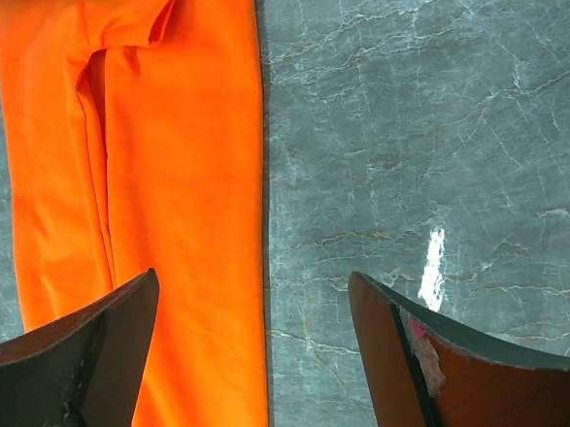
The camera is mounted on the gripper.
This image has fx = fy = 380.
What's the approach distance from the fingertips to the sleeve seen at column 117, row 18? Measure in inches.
6.7 inches more.
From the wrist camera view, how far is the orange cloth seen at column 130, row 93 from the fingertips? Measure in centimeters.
17.4 centimeters.
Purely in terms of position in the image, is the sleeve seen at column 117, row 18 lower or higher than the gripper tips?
The sleeve seen at column 117, row 18 is higher in the image.
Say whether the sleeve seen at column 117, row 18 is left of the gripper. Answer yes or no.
yes
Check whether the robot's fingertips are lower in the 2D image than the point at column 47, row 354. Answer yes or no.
No.
